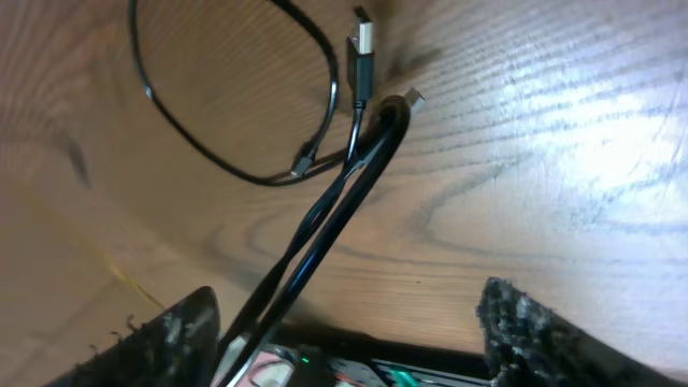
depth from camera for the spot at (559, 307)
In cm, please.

22.9 cm

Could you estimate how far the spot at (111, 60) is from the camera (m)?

0.270 m

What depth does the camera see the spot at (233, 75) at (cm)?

22.2 cm

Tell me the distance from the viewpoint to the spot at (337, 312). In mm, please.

396 mm

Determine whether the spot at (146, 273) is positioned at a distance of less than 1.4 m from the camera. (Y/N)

Y

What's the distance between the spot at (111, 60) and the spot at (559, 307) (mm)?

372 mm

